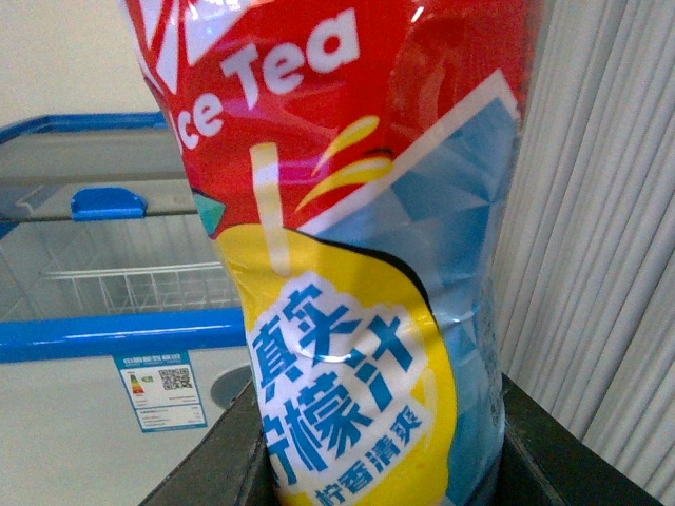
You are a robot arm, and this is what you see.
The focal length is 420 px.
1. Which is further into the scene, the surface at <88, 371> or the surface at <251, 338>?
the surface at <88, 371>
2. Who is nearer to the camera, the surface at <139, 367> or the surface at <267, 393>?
the surface at <267, 393>
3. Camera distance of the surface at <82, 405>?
404 millimeters
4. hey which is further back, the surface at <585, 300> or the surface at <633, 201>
the surface at <585, 300>
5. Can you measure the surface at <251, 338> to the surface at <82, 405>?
429 millimeters
